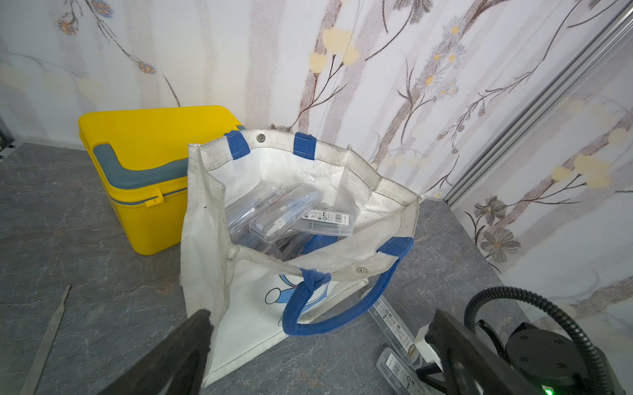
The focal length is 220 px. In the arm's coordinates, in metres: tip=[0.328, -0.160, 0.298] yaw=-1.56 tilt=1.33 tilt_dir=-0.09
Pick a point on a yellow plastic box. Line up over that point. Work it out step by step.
Yellow plastic box: at (147, 143)
Going straight down, the gripper lands: below the image
Error right in the image: about -0.199 m
Error up in the image: about 0.225 m
Image right, in the arm's axes = (cos(yaw), sin(yaw)) = (cos(-1.56), sin(-1.56)) = (0.011, -1.000)
Image up, in the arm's axes = (-sin(yaw), cos(yaw)) = (1.000, 0.011)
Move = error right * image right + error up * image up = -0.199 * (0.011, -1.000) + 0.225 * (1.000, 0.011) = (0.223, 0.201) m
Goal = tip + move = (0.328, -0.160) + (0.223, 0.201) = (0.551, 0.041) m
Distance to move = sqrt(0.223^2 + 0.201^2) = 0.300 m
Lined up before moving (within 0.02 m)? 0.300 >= 0.02, so no
